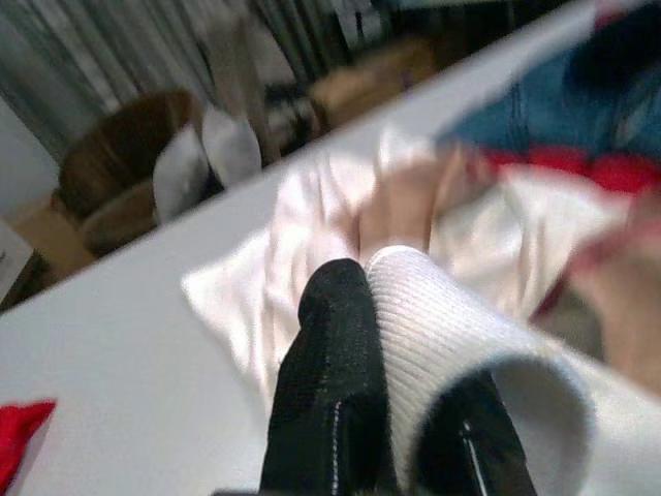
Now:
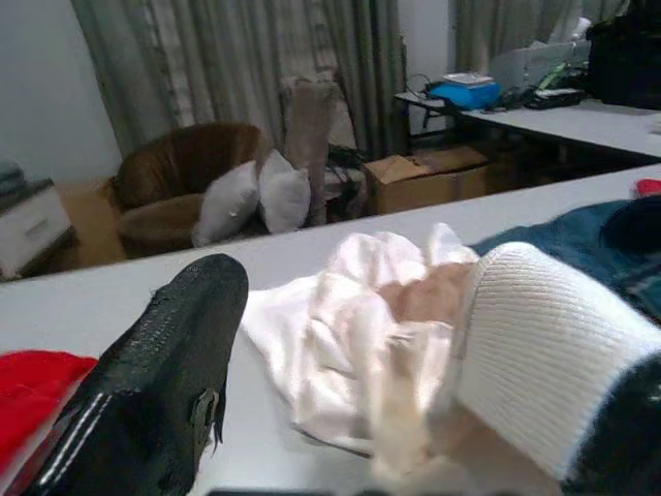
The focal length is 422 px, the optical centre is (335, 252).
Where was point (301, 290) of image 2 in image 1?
[253, 254]
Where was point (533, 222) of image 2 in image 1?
[491, 93]
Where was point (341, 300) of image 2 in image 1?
[293, 251]
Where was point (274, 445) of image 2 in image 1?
[253, 446]
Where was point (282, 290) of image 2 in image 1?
[234, 259]
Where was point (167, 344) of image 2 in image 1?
on the gripper
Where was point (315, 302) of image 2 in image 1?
[269, 262]
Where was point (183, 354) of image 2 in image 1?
on the gripper
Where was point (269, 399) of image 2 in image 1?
[239, 391]
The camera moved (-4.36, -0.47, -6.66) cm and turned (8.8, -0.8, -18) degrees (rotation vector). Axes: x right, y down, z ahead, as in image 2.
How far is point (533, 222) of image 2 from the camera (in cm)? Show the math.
Same point in image 1: (491, 93)
Lens distortion: small
With the camera's turn undone = (491, 93) rotated by (-8.8, 0.8, 18) degrees = (523, 216)
Parallax in x = 523 − 533 = -10 px
Pixels from centre = 523 − 335 = 188 px
Depth = (focal length × move right − pixels from centre × move ahead) / parallax = (422 × (-4.36) − 188 × (-6.66)) / (-10) = (-1839.92 − (-1252.08)) / (-10) = -587.84 / (-10) = 58.8 cm
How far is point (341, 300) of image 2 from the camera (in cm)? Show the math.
Same point in image 1: (293, 251)
Lens distortion: small
With the camera's turn undone = (293, 251) rotated by (-8.8, 0.8, 18) degrees = (291, 303)
Parallax in x = 291 − 341 = -50 px
Pixels from centre = 291 − 335 = -44 px
Depth = (focal length × move right − pixels from centre × move ahead) / parallax = (422 × (-4.36) − (-44) × (-6.66)) / (-50) = (-1839.92 − 293.04) / (-50) = -2132.96 / (-50) = 42.7 cm
